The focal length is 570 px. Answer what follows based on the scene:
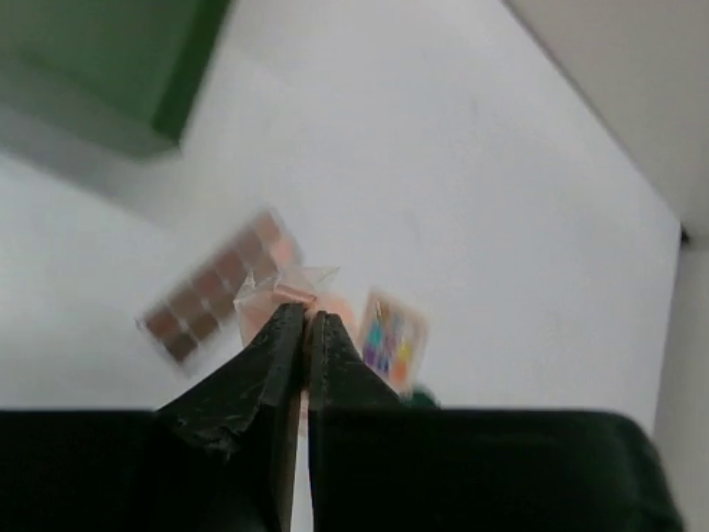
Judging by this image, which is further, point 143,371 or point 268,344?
point 143,371

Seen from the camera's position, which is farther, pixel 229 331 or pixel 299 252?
pixel 299 252

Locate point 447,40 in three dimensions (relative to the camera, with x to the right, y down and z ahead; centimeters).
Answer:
(9.6, -23.2, 58.2)

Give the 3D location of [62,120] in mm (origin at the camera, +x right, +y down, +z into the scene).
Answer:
(-140, -70, 264)

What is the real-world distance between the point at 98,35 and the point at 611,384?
0.726m

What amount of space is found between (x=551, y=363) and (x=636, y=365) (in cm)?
22.0

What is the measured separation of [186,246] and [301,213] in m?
0.102

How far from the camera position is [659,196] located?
899 millimetres

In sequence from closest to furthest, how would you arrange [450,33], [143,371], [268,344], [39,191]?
[268,344] → [39,191] → [143,371] → [450,33]

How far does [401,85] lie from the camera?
20.99 inches

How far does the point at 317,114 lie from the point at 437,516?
0.457m

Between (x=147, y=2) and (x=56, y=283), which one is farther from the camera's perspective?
(x=56, y=283)

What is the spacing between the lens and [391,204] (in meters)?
0.514

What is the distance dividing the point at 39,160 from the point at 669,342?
3.032 feet

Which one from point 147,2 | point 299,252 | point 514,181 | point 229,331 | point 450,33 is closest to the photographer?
point 147,2

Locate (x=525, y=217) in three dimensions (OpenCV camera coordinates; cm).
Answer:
(19.5, -5.5, 65.3)

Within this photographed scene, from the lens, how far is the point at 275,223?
42.8 cm

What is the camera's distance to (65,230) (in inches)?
13.14

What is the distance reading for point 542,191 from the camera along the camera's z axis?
682 millimetres

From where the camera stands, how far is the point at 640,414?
0.815 meters

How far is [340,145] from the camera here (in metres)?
0.479

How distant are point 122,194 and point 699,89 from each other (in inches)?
26.91

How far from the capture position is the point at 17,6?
0.262m
